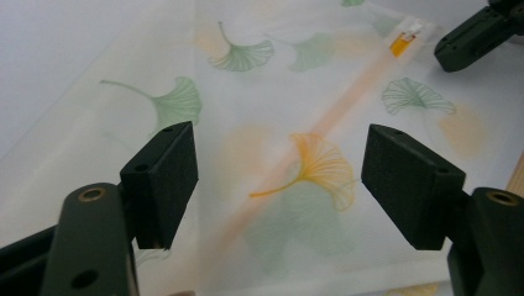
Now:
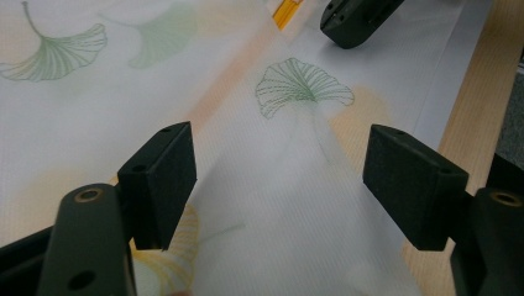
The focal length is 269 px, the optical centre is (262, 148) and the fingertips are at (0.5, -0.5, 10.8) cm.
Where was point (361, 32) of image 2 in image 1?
[466, 60]
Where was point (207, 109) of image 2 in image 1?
[346, 104]
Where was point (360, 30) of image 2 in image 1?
[466, 58]
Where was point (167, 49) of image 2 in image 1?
[315, 62]
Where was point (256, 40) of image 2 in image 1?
[379, 63]
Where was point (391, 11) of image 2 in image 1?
[493, 47]
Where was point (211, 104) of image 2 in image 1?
[350, 101]
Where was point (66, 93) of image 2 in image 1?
[250, 80]
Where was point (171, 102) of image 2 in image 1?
[320, 97]
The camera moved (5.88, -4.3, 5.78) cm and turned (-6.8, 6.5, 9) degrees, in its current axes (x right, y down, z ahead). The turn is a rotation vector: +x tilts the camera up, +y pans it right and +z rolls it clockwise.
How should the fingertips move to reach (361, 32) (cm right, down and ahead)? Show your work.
Match in image 1: (466, 60)
Lens distortion: small
Without the rotation = (466, 60) rotated by (6.8, -6.5, -9) degrees = (413, 3)
Shift in x = 413 - 361 = 52 px
Pixels from centre = 413 - 262 = 151 px
Depth = (focal length * move right - pixels from centre * move ahead) / shift = (269 * 5.88 - 151 * 5.78) / 52 = (1581.72 - 872.78) / 52 = 708.94 / 52 = 13.6 cm
Right of the camera = (x - centre x) * depth / focal length = (361 - 262) * 13.6 / 269 = 5.0 cm
Down from the camera = (y - centre y) * depth / focal length = (32 - 148) * 13.6 / 269 = -5.9 cm
From the fingertips = (right, down, depth) - fingertips = (5.0, -5.9, 13.6) - (0.5, -0.5, 10.8) = (4.5, -5.4, 2.8) cm
Would closing now pinch that exact spot? no
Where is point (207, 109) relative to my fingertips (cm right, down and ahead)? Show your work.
Match in image 1: (346, 104)
Lens distortion: small
Without the rotation = (346, 104) rotated by (6.8, -6.5, -9) degrees = (305, 62)
Shift in x = 305 - 207 = 98 px
Pixels from centre = 305 - 262 = 43 px
Depth = (focal length * move right - pixels from centre * move ahead) / shift = (269 * 5.88 - 43 * 5.78) / 98 = (1581.72 - 248.54) / 98 = 1333.18 / 98 = 13.6 cm
Right of the camera = (x - centre x) * depth / focal length = (207 - 262) * 13.6 / 269 = -2.8 cm
Down from the camera = (y - centre y) * depth / focal length = (109 - 148) * 13.6 / 269 = -2.0 cm
From the fingertips = (right, down, depth) - fingertips = (-2.8, -2.0, 13.6) - (0.5, -0.5, 10.8) = (-3.3, -1.5, 2.8) cm
Would closing now pinch that exact spot? no
